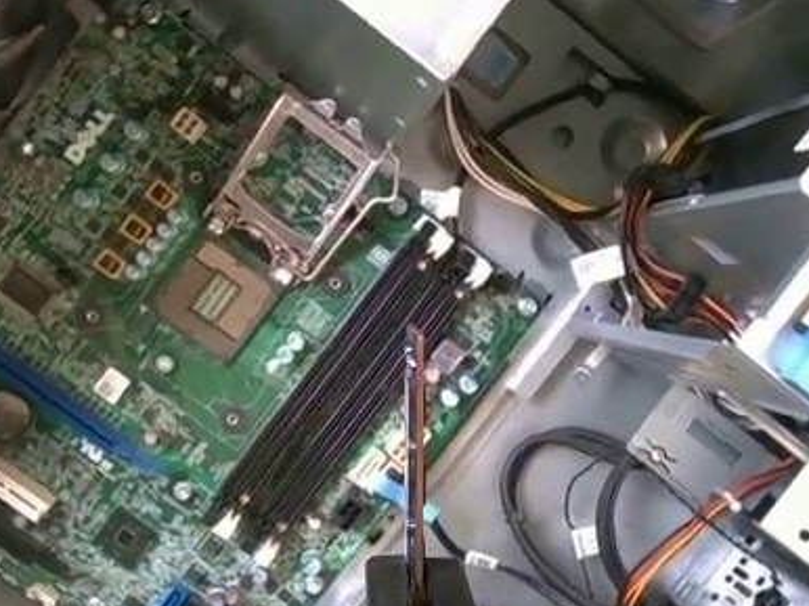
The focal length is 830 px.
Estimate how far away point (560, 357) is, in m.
0.374
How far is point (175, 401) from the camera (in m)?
0.363
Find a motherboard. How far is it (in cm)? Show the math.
Location: (120, 380)
Edge pixels: (2, 575), (330, 116)
Apparent span = √((330 - 2)² + (575 - 116)²) = 564 px
Real span ≈ 24.6 cm
Distance = focal length × real span / apparent span = 830 × 24.6 / 564 = 36.2 cm
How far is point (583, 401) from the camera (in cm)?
38.6
